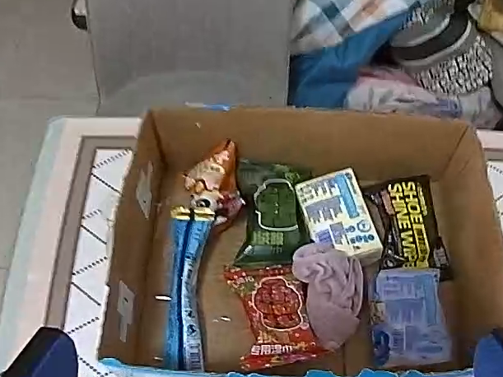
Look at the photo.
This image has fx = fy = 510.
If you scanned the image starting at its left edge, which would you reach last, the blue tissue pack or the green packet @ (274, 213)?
the blue tissue pack
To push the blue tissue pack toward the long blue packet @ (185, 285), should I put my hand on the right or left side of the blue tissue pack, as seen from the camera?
right
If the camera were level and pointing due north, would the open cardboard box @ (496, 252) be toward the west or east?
east
